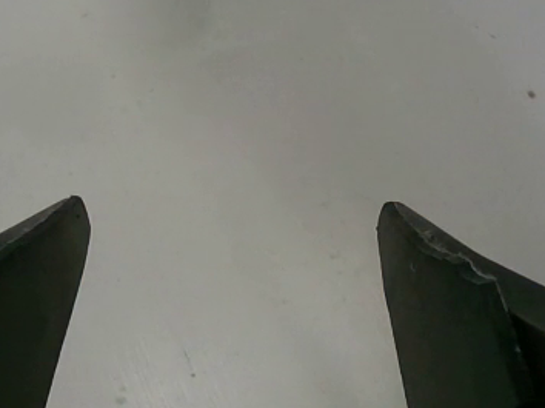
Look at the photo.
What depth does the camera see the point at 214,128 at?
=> 481 millimetres
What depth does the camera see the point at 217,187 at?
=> 470 millimetres
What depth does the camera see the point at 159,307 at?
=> 455 millimetres
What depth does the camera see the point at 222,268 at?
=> 457 millimetres
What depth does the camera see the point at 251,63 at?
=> 489 millimetres
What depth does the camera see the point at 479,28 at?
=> 477 millimetres
